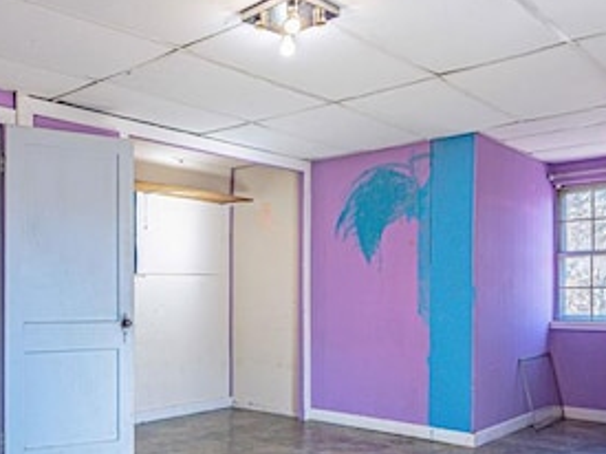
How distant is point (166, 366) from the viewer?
20.6ft

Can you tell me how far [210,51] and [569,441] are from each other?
4457 mm

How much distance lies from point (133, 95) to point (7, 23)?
125 cm

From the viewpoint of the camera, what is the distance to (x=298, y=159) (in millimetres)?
6443

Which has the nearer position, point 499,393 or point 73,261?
point 73,261

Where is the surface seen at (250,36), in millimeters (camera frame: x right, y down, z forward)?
(-284, -926, 3384)

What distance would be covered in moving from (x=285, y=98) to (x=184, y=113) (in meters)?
0.74

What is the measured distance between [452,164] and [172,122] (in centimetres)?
232

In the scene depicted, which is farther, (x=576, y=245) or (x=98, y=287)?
(x=576, y=245)

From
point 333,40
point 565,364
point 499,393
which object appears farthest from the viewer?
point 565,364

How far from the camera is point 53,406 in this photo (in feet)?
12.6

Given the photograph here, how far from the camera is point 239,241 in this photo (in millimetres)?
7047

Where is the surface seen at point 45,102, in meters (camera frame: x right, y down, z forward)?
(-1.66, -0.81, 4.13)

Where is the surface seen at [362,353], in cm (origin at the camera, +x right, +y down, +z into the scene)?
(50, 115, 613)

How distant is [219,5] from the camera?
3.02 m

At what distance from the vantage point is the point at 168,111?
4.61m

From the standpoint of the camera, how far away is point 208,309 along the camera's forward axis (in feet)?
22.2

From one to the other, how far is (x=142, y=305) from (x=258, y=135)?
196 centimetres

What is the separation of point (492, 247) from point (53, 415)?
12.7 ft

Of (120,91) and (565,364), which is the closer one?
(120,91)

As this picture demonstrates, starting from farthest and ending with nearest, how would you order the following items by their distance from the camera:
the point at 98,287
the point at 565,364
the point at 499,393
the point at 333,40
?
the point at 565,364 → the point at 499,393 → the point at 98,287 → the point at 333,40

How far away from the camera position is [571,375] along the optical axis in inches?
280

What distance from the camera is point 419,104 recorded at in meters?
4.78
